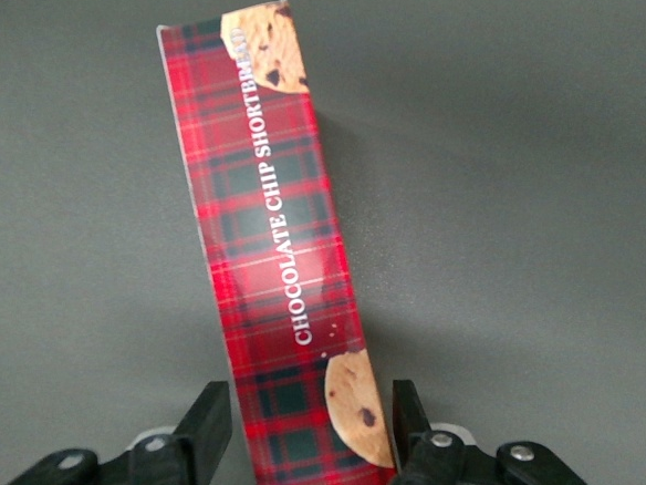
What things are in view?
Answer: A red plaid shortbread box, two black gripper fingers and a grey surface are in view.
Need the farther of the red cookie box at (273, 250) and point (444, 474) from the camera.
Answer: the red cookie box at (273, 250)
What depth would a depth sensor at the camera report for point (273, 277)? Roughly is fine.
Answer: 5 in
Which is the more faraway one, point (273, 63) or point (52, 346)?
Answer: point (52, 346)
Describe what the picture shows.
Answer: A red tartan box labelled as chocolate chip shortbread lies on a plain grey surface, with the two black fingers of a gripper on either side of its lower end.
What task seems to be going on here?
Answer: The gripper seems to be reaching for or taking hold of a box of shortbread.
